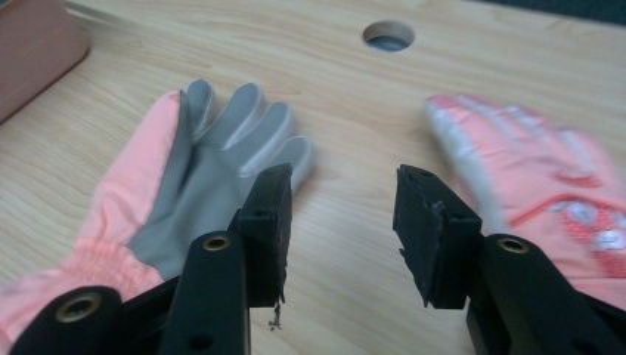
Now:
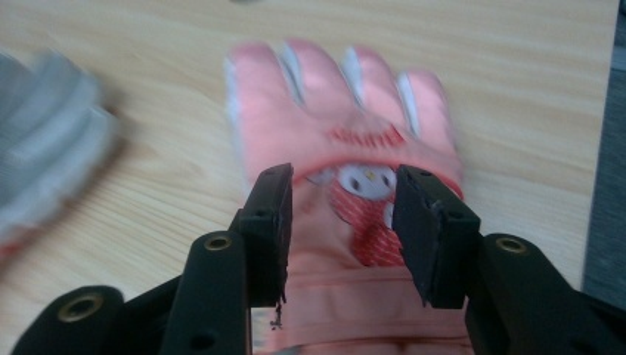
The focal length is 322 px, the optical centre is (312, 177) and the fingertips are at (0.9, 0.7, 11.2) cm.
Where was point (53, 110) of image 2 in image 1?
[265, 135]
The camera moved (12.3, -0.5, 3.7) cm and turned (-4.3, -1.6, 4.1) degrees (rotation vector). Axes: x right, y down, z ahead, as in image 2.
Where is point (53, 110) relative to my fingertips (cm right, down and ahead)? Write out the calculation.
In image 1: (265, 135)
Lens distortion: small
Without the rotation = (265, 135) rotated by (4.3, 1.6, -4.1) degrees = (270, 114)
Disparity in x = 270 − 53 = 217 px
Pixels from centre = 270 − 312 = -42 px
Depth = (focal length × move right − pixels from centre × move ahead) / disparity = (322 × 12.3 − (-42) × 3.7) / 217 = (3960.6 − (-155.4)) / 217 = 4116 / 217 = 19.0 cm
Right of the camera = (x − centre x) × depth / focal length = (53 − 312) × 19.0 / 322 = -15.3 cm
Down from the camera = (y − centre y) × depth / focal length = (110 − 177) × 19.0 / 322 = -4.0 cm
From the fingertips = (right, down, depth) − fingertips = (-15.3, -4.0, 19.0) − (0.9, 0.7, 11.2) = (-16.2, -4.7, 7.8) cm
Would the fingertips close on that exact spot? no
